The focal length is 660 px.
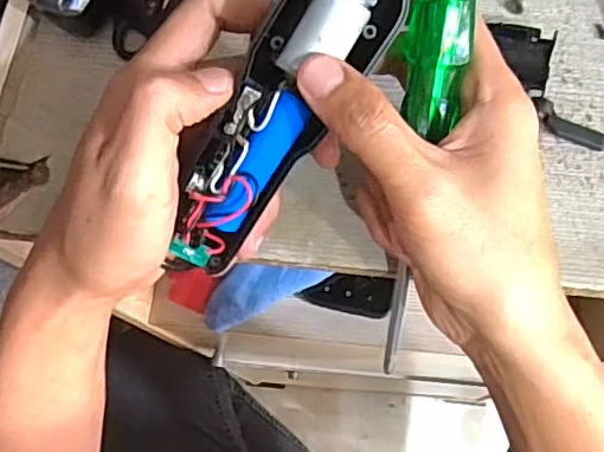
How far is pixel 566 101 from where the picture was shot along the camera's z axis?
1.080 feet

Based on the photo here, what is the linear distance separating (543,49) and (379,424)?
3.072 ft

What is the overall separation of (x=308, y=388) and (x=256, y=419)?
1.389 feet

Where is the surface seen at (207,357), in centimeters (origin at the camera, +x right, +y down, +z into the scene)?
(-10.1, 14.3, 73.7)

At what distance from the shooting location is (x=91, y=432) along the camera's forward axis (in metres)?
0.327

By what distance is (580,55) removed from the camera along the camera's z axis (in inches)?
13.22

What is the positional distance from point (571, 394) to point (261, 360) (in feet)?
2.112

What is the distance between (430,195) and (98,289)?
136mm

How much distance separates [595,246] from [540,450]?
0.098 m

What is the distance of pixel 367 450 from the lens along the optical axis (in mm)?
1155

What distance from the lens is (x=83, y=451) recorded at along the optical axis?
32.4 cm

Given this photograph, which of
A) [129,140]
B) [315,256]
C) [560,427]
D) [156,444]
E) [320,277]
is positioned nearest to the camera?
[129,140]

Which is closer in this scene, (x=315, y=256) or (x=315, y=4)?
(x=315, y=4)

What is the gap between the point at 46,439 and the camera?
306 mm

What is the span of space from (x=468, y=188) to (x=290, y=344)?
65.7 cm

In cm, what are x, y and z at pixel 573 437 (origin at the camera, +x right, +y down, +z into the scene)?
(11.2, 8.7, 26.8)

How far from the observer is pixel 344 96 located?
24.3cm

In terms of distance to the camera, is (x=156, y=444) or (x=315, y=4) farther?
(x=156, y=444)

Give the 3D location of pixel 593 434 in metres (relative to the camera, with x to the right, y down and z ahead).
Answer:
(0.119, 0.085, 0.265)

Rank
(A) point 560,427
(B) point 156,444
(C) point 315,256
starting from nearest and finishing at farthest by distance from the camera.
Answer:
(A) point 560,427
(C) point 315,256
(B) point 156,444

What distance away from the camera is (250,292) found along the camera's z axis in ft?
1.891

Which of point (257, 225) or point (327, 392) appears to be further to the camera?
point (327, 392)

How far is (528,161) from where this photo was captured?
24.9 centimetres
